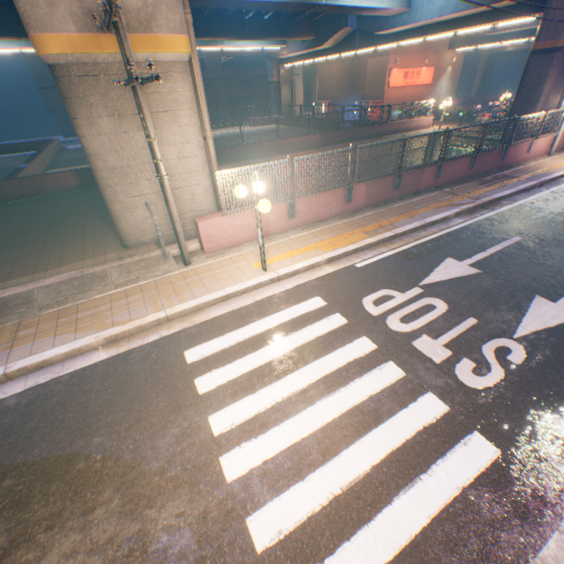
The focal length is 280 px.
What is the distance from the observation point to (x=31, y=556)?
10.2ft

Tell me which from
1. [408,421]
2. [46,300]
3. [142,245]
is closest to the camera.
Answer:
[408,421]

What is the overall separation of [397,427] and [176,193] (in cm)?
805

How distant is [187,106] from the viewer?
7.56 meters

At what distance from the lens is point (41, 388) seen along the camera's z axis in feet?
16.3

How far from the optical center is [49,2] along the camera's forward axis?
558cm

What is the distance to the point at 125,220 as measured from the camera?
8117mm

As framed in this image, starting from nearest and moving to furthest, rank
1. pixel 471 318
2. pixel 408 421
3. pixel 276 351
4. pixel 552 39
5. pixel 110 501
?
pixel 110 501, pixel 408 421, pixel 276 351, pixel 471 318, pixel 552 39

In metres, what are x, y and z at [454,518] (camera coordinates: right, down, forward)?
(1.93, 2.65, 3.16)

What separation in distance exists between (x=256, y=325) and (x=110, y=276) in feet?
14.0

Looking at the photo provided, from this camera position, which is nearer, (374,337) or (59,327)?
(374,337)

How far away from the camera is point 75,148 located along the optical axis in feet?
95.5

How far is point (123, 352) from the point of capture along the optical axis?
5.55m

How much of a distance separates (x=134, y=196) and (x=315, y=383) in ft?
23.1

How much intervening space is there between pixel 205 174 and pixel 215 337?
5363 mm

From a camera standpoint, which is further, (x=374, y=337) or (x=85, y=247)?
(x=85, y=247)

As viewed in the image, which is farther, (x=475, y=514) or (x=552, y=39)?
(x=552, y=39)

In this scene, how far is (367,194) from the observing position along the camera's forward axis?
10.2m

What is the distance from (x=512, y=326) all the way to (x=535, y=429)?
223 centimetres

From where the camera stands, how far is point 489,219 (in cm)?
961

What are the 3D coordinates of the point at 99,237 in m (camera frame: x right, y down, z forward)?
(-6.10, -1.48, 9.41)

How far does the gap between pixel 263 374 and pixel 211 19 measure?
29816 mm

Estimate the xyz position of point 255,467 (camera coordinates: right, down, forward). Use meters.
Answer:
(-0.35, 2.44, 3.71)
